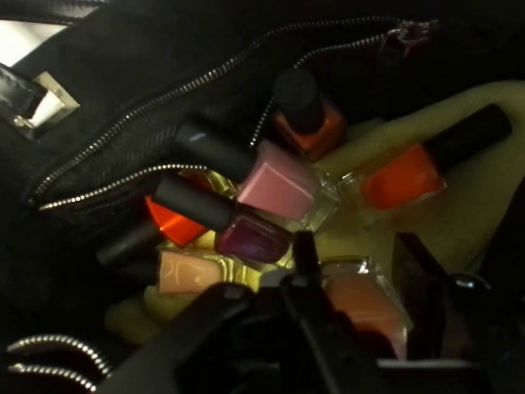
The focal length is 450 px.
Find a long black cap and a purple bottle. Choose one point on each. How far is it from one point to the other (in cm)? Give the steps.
Long black cap: pixel (483, 129), depth ≈ 20.4 cm
Purple bottle: pixel (202, 209), depth ≈ 20.8 cm
Offset in the image plane ≈ 13.3 cm
Depth offset = 20.8 - 20.4 = 0.4 cm
Distance = √(offset in the image plane² + depth offset²) = √(13.3² + 0.4²) = 13.3 cm
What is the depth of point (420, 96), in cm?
21.3
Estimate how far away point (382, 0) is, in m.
0.170
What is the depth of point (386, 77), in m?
0.205
